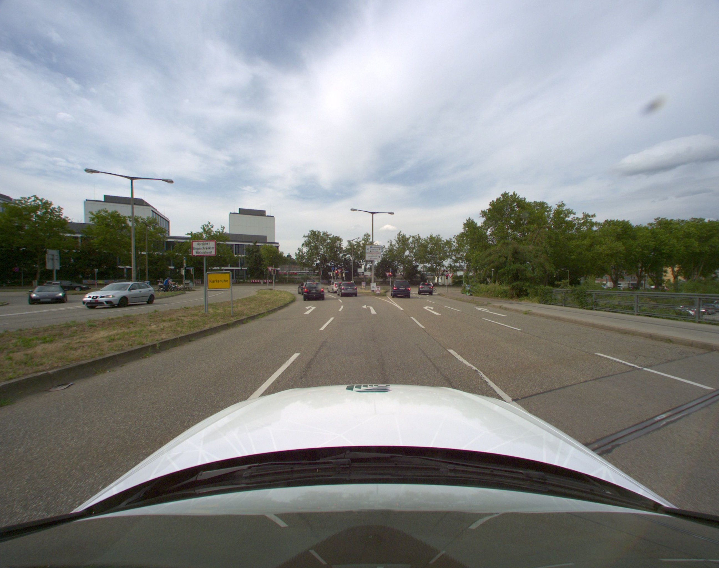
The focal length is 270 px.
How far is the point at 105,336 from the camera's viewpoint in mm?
6020

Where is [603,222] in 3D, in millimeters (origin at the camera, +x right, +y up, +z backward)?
(62015, 15445, -69833)

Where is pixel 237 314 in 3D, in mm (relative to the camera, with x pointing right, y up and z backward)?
(-5092, -1291, -10820)

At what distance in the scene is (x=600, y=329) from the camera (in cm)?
937

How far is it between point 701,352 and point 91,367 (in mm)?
12548

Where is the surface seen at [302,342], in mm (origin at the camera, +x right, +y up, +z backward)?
(-1551, -1482, -6769)

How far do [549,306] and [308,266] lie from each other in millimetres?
53580

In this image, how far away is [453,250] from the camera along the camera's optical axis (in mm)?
77236

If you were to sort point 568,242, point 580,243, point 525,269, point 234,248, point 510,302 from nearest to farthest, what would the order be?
point 510,302, point 525,269, point 580,243, point 568,242, point 234,248

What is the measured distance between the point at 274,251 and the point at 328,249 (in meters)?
13.6

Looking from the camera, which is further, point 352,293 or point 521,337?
point 352,293

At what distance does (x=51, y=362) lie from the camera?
431 cm

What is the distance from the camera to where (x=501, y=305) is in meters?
17.0

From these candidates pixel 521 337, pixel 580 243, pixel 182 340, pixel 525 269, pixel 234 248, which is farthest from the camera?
pixel 234 248

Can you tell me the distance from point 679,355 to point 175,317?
13.6 meters

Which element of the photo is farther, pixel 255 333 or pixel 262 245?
pixel 262 245

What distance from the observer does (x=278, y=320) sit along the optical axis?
1064cm

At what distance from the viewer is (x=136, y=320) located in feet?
26.6

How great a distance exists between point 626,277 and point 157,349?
101712mm

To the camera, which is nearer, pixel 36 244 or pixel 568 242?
pixel 36 244

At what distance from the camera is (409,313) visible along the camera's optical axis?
13.1 m

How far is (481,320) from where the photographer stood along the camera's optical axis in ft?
36.6

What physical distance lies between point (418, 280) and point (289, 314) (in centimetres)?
6800
